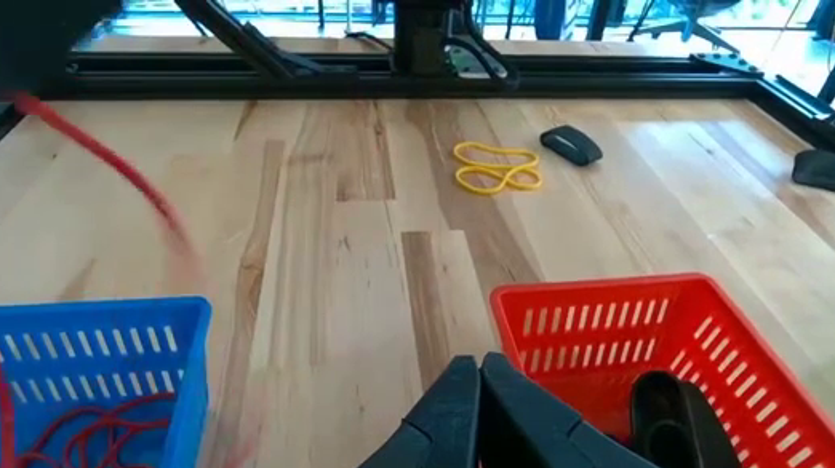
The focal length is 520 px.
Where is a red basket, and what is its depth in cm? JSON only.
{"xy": [592, 333], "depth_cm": 25.7}
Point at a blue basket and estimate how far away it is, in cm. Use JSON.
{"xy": [98, 353], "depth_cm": 22.6}
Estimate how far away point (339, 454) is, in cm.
23.4
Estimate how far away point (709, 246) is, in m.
0.365
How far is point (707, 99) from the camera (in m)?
0.567
